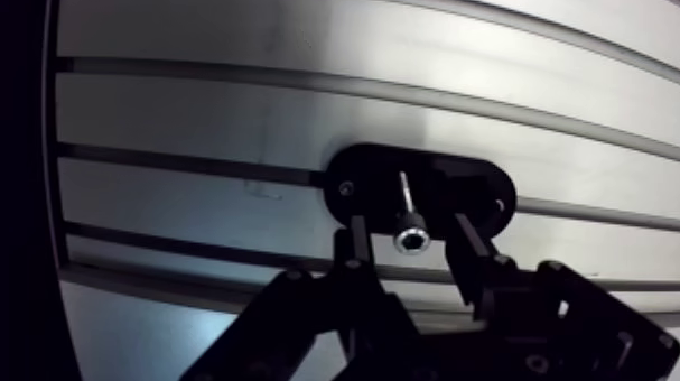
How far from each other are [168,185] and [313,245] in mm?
86

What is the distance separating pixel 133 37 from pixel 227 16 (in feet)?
0.172

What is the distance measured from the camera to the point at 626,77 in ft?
0.680

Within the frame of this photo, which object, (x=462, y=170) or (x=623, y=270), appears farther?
(x=623, y=270)

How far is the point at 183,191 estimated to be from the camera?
0.223 meters

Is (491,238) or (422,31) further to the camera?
(491,238)

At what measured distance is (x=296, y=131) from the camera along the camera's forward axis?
215mm

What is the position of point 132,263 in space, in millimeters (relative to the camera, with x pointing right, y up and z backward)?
(-126, -45, -238)

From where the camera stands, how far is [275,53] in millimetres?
202

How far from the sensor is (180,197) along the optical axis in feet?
0.736

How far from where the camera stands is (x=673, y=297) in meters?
0.261

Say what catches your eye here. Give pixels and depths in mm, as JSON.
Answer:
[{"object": "slotted aluminium bench", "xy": [253, 122], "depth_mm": 213}, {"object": "black oval plate", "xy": [366, 173], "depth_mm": 214}]

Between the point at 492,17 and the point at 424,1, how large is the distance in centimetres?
3.8

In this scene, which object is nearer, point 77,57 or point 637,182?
point 77,57

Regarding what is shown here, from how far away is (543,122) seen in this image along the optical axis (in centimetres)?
22.0

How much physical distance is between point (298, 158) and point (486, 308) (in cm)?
13.1

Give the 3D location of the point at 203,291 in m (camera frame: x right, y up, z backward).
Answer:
(-0.081, -0.060, -0.241)

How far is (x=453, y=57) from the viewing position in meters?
0.204
